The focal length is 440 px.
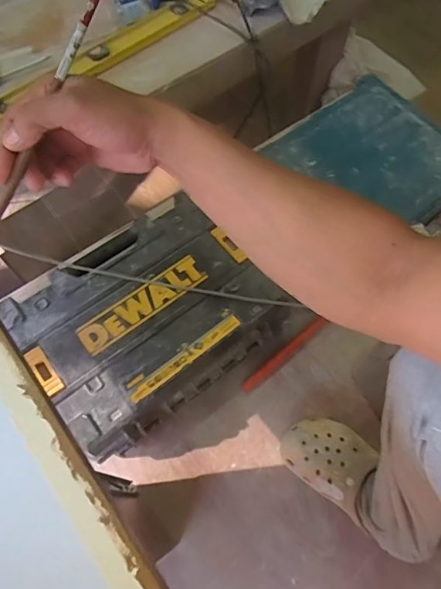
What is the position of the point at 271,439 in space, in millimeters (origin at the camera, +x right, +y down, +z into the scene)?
(89, 253, 767)

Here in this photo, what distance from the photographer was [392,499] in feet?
1.803

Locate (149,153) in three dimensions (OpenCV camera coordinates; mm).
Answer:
(-60, -119, 367)

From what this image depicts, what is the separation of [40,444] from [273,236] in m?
0.227

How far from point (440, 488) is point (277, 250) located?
24.6 cm

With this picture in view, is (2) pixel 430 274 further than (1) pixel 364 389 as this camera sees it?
No

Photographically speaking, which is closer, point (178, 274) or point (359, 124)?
point (178, 274)

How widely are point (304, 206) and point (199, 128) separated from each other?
10.5 centimetres

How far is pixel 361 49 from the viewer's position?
1.388m

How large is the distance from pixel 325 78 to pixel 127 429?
1143 mm

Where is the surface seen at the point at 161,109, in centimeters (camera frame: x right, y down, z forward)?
(-4.6, -14.5, 34.1)

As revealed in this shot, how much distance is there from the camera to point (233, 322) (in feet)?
2.370

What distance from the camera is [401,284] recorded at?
12.58 inches

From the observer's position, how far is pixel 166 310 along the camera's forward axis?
2.423 feet

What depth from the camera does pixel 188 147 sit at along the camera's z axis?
13.75 inches

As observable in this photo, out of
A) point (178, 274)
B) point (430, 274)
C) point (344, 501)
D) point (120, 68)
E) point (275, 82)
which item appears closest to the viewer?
point (430, 274)

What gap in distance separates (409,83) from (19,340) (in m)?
1.419

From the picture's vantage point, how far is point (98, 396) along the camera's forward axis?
0.681 metres

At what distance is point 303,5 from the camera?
102.3 centimetres

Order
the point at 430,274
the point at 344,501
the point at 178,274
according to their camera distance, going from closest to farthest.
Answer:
the point at 430,274, the point at 344,501, the point at 178,274

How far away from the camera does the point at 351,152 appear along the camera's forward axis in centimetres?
87.7

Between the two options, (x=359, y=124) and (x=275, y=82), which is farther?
(x=275, y=82)

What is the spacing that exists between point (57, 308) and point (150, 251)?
0.188 meters
